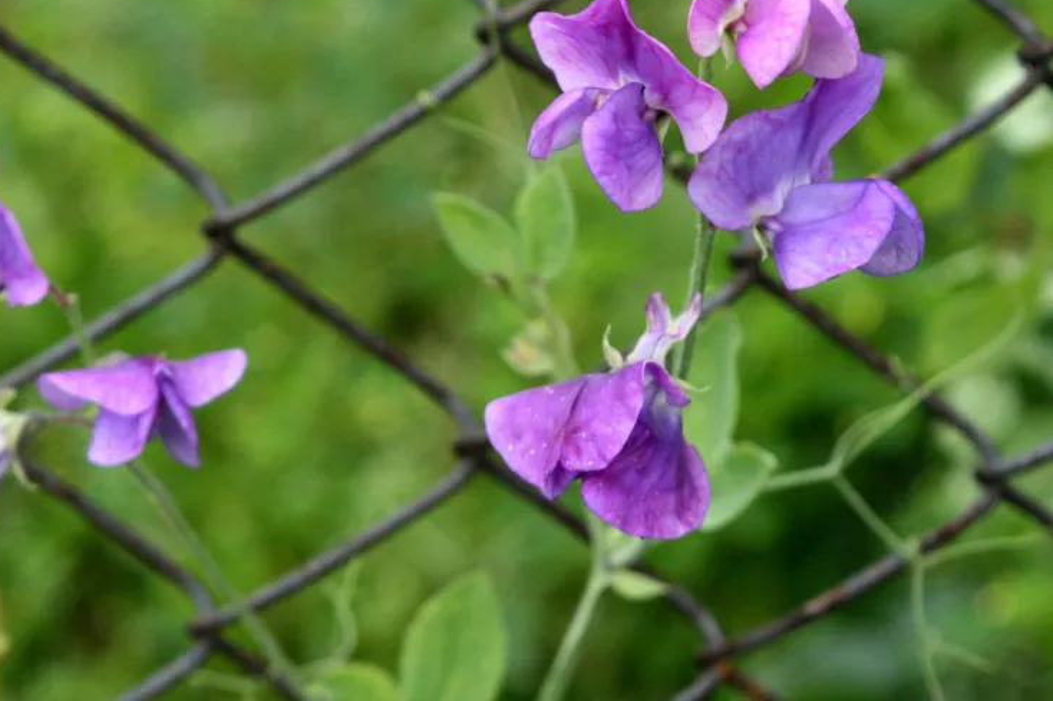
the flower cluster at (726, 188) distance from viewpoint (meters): 0.334
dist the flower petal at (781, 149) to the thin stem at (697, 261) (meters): 0.021
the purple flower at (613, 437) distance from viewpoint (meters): 0.331
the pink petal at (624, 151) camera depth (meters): 0.330
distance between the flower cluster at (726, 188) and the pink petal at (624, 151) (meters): 0.016
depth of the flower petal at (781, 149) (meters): 0.338
